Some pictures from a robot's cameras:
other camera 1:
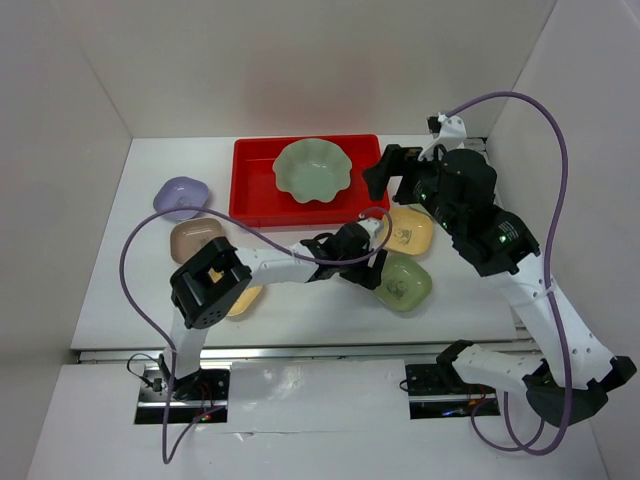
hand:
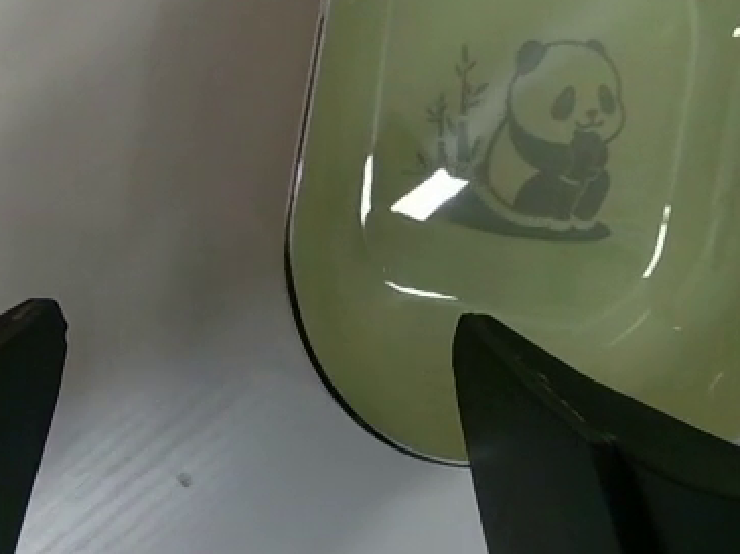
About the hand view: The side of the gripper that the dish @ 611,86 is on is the right.
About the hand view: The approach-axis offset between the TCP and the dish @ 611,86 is seven centimetres.
